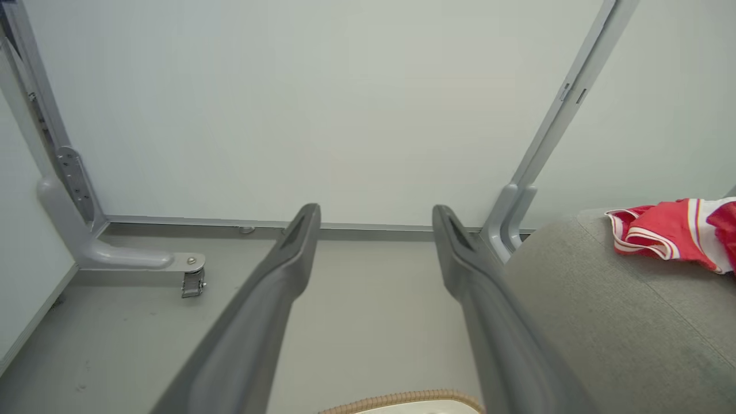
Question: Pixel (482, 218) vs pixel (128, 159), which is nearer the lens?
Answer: pixel (128, 159)

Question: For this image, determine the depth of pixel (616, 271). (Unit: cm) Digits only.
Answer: 39.8

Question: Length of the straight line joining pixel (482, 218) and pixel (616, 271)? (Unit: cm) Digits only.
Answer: 43.7

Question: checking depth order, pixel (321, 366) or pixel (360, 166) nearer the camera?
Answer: pixel (321, 366)

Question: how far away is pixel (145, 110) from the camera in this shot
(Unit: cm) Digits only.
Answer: 49.8

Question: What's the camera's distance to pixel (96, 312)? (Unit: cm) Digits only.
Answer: 52.5

